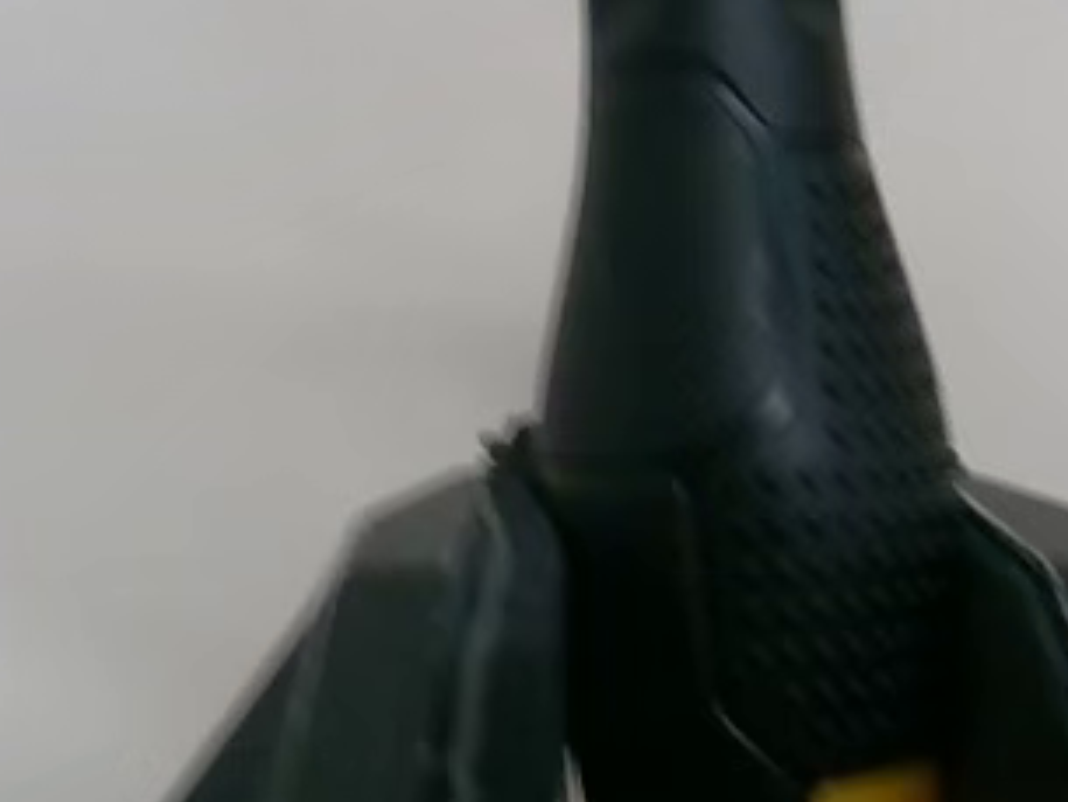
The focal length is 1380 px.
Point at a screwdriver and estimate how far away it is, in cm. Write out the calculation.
Position in the image: (726, 292)
Opposite edges: (550, 344), (911, 298)
Apparent span = sqrt((911 - 550)^2 + (344 - 298)^2) = 364 px
True span ≈ 2.2 cm
Depth = focal length * true span / apparent span = 1380 * 2.2 / 364 = 8.3 cm
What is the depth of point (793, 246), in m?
0.080
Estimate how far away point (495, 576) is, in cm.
7.0
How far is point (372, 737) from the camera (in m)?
0.063
